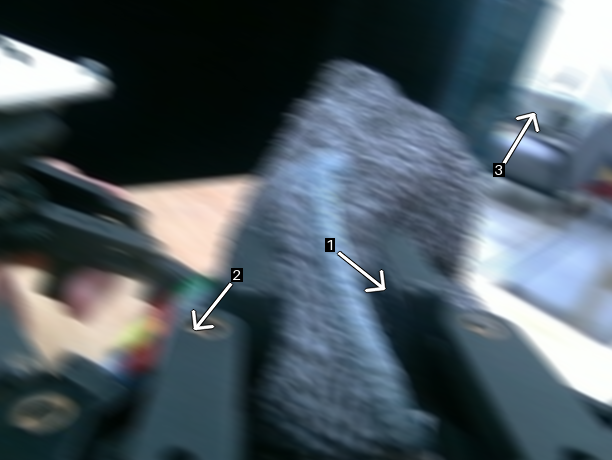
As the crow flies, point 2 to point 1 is 35 mm.
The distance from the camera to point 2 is 69 mm.
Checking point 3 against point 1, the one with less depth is point 1.
